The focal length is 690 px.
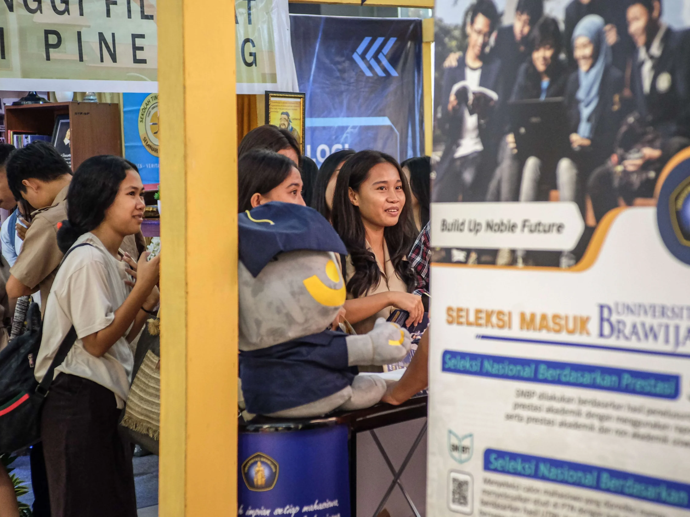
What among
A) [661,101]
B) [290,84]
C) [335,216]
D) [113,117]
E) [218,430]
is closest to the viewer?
[661,101]

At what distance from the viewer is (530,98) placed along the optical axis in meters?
1.37

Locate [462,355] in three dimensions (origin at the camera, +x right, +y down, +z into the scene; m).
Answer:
(0.25, 0.21, 1.46)

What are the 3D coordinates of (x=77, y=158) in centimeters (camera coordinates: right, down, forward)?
(-218, -82, 559)

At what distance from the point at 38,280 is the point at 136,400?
1073 millimetres

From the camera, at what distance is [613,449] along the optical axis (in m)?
1.28

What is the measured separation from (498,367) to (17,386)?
1.98m

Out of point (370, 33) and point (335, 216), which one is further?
point (370, 33)

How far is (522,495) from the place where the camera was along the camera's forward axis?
4.53 feet

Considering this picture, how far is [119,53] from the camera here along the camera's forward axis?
3928 mm

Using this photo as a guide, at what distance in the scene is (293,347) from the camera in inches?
80.7

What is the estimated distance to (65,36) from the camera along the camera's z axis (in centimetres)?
384

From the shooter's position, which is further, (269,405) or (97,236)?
(97,236)

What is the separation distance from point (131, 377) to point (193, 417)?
97 cm

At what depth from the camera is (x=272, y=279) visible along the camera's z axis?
2025mm

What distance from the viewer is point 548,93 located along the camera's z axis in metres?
1.35

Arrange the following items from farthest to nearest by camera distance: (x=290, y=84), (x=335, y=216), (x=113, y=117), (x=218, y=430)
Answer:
(x=113, y=117), (x=290, y=84), (x=335, y=216), (x=218, y=430)

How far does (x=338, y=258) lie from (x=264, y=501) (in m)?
0.82

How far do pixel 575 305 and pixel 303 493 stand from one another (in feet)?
3.37

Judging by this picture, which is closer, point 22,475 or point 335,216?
point 335,216

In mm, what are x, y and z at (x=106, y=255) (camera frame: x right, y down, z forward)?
(-915, -12, 2637)

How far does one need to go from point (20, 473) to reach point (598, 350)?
4410mm

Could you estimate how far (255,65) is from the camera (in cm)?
471
